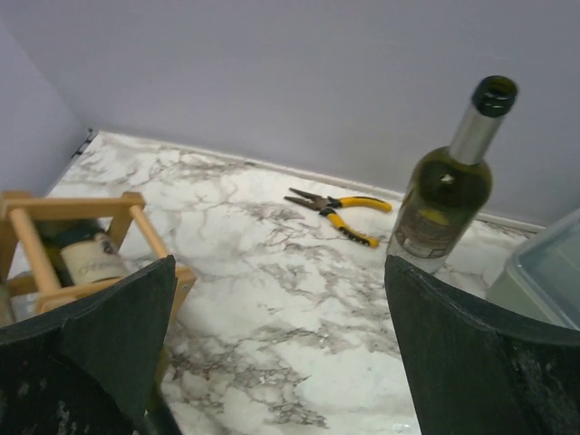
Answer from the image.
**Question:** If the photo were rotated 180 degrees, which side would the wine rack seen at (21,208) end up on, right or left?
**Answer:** Right

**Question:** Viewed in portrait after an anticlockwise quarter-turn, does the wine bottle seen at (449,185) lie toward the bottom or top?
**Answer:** Top

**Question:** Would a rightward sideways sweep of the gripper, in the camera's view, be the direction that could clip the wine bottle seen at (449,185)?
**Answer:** Yes

